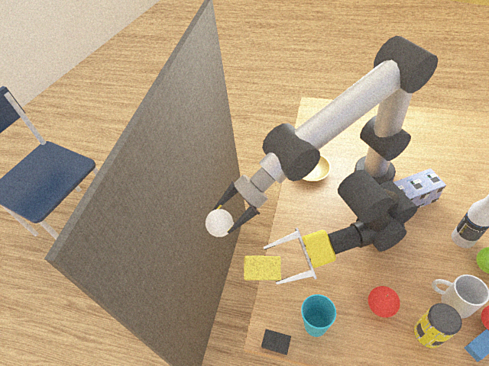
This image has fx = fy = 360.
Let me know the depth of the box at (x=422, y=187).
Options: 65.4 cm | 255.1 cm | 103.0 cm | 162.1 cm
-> 103.0 cm
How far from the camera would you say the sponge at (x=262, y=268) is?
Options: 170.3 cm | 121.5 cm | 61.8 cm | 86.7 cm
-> 86.7 cm
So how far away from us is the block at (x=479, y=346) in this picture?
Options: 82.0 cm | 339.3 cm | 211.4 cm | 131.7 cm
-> 82.0 cm
